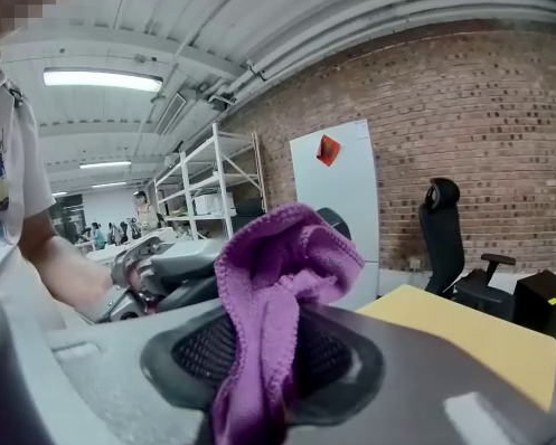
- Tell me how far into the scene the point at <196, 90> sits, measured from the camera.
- 180.0 centimeters
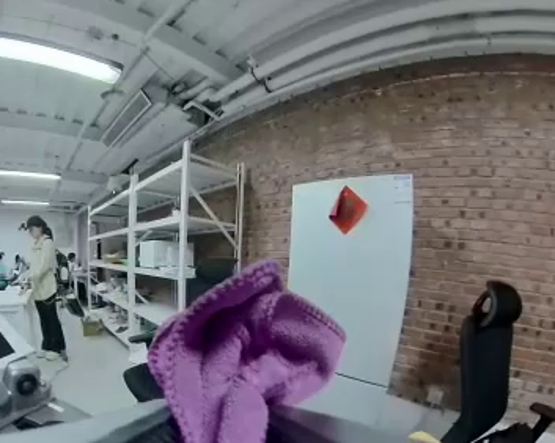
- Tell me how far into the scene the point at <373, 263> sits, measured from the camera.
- 90.6 centimeters
